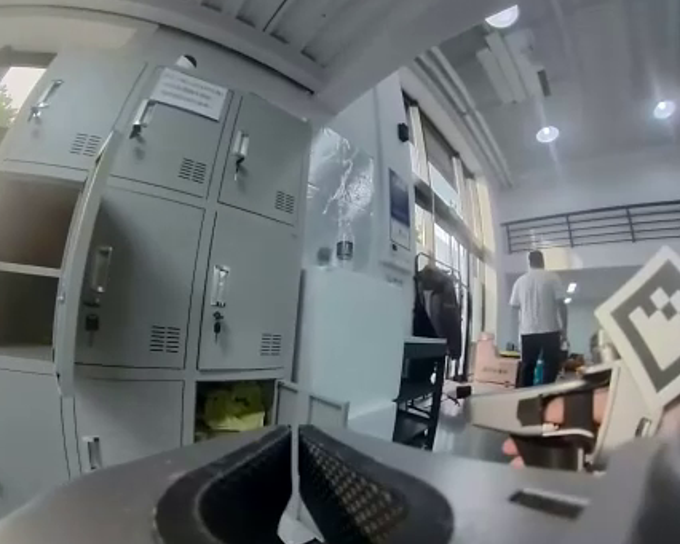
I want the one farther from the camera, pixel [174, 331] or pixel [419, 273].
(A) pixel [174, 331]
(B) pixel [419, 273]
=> (B) pixel [419, 273]
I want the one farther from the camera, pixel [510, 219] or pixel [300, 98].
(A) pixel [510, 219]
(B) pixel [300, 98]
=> (A) pixel [510, 219]
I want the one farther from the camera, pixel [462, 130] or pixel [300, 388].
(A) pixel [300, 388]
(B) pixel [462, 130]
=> (B) pixel [462, 130]
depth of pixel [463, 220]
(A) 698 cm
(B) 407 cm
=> (B) 407 cm
